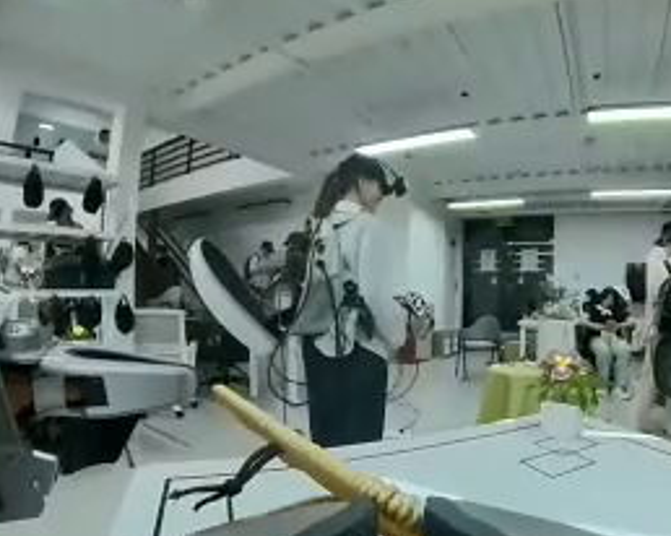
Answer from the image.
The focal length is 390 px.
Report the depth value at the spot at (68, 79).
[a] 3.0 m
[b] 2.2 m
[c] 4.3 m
a
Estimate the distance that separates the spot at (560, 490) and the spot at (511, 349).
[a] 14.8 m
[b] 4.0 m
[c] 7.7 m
b
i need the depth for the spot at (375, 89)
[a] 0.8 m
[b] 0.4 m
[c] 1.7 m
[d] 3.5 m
d
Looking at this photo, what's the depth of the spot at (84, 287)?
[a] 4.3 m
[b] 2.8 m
b
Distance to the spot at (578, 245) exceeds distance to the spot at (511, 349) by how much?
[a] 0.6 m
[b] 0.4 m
a
